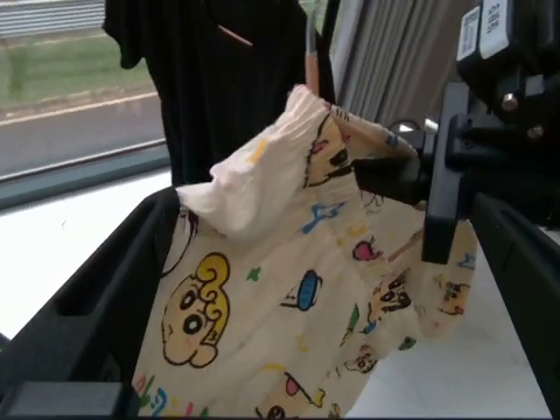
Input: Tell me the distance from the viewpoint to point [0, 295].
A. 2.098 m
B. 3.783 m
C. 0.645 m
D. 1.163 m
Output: D
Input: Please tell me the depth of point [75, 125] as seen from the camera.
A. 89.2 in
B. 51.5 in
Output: B
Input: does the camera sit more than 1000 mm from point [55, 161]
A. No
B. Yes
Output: B
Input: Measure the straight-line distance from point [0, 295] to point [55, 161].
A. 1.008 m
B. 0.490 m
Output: B
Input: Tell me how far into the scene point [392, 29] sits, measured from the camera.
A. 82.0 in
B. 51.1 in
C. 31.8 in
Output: B
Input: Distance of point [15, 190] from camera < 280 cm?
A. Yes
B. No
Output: A
